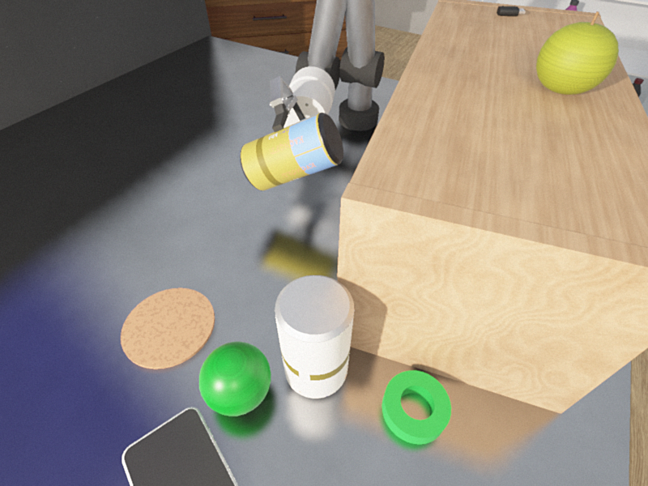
Is point <276, 307> nearer to the point the photo was taken from than the plug at <509, 10>? Reply YES or NO. -> YES.
depth of point <272, 330>
Give it in centimetres. -> 43.3
How far back from the lens is the ball at <235, 378> in centimetres? -> 32.9
Between point <128, 210> and point <611, 453>, which is further from where the shot was taken? -> point <128, 210>
Distance between point <276, 307> and point <10, 202> please
Give it in centimetres. -> 53.1
